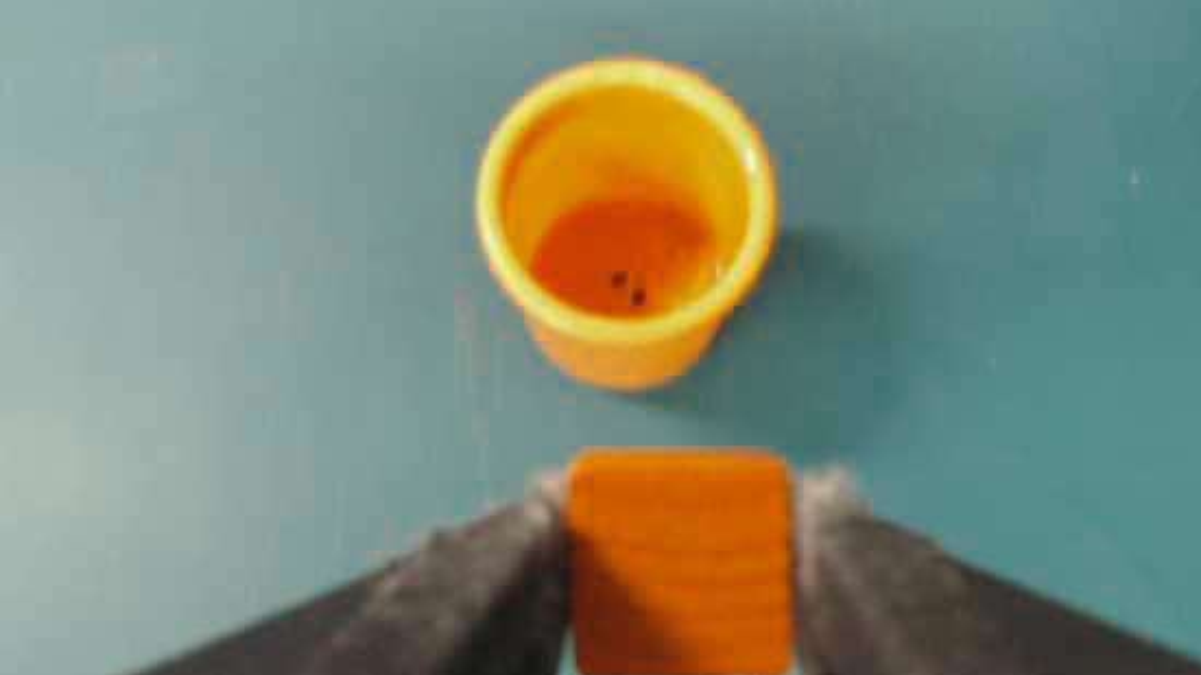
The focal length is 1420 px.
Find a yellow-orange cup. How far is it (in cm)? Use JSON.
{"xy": [623, 184], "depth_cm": 32.7}
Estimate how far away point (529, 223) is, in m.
0.318
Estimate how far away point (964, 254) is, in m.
0.347
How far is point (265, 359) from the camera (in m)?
0.328
